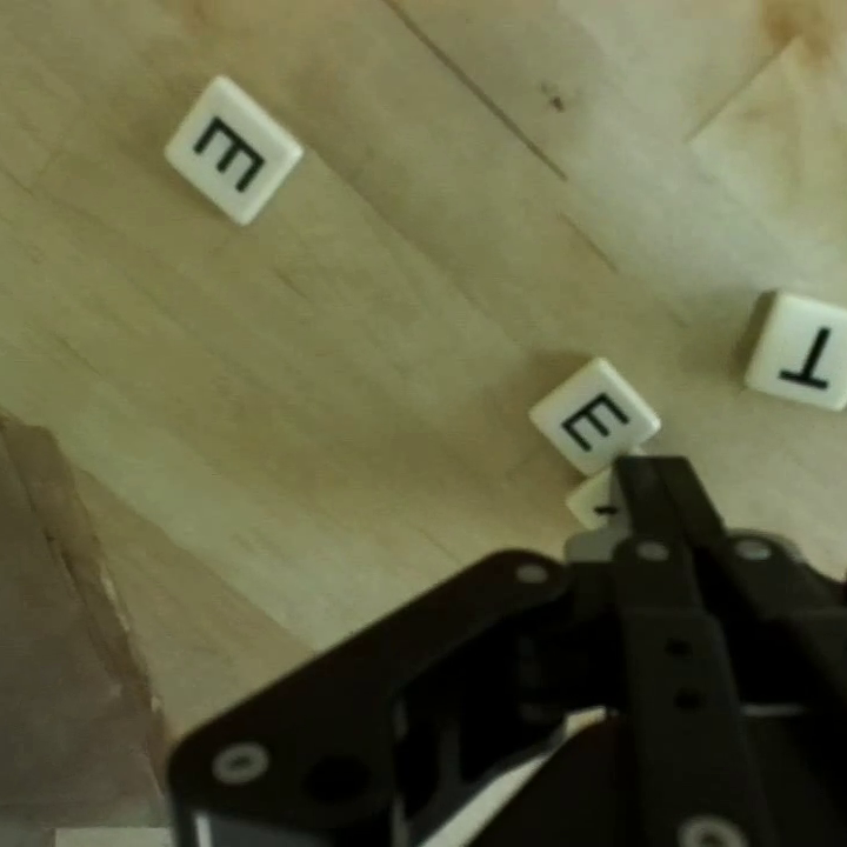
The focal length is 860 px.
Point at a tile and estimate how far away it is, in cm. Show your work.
Position in the image: (231, 151)
Edge pixels: (190, 113), (277, 188)
Apparent size = sqrt((277 - 190)**2 + (188 - 113)**2) = 115 px
Actual size ~ 1.9 cm
Depth = focal length * actual size / apparent size = 860 * 1.9 / 115 = 14.2 cm
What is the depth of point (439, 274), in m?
0.162
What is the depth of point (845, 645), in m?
0.098
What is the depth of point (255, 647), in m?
0.213
